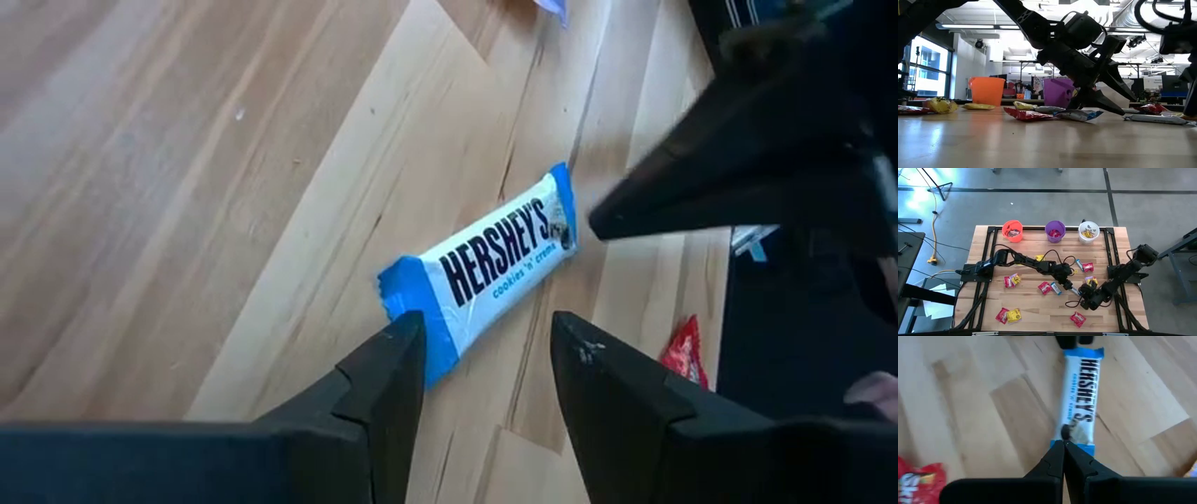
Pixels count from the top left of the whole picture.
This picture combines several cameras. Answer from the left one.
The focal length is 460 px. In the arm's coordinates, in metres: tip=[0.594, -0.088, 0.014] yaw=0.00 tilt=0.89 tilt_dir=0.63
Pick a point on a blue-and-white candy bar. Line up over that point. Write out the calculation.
Blue-and-white candy bar: pixel (483, 274)
Where the gripper would land: (444, 333)
Error right in the image ~ 0.014 m
Error up in the image ~ 0.017 m
Image right, in the arm's axes = (cos(yaw), sin(yaw)) = (cos(0.00), sin(0.00)) = (1.000, 0.000)
Image up, in the arm's axes = (-sin(yaw), cos(yaw)) = (0.000, 1.000)
Move = error right * image right + error up * image up = 0.014 * (1.000, 0.000) + 0.017 * (0.000, 1.000) = (0.014, 0.017) m
New position = tip + move = (0.594, -0.088) + (0.014, 0.017) = (0.608, -0.071) m
Length of the move = sqrt(0.014**2 + 0.017**2) = 0.022 m
Lined up before moving (within 0.02 m)? 0.022 >= 0.02, so no
